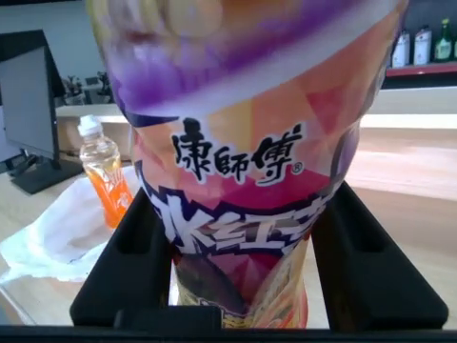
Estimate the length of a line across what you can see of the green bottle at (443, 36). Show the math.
True span ≈ 20.6 cm
Edge pixels: (443, 19), (443, 61)
Span in pixels = 61 - 19 = 42 px
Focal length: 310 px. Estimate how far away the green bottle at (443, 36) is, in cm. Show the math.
Distance from the camera = focal length × true span / span in pixels = 310 × 20.6 / 42 = 152.0 cm
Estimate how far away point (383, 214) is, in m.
0.486
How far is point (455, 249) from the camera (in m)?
0.389
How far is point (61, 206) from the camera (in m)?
0.550
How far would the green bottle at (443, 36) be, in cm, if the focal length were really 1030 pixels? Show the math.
Distance from the camera = focal length × true span / span in pixels = 1030 × 20.6 / 42 = 505.2 cm
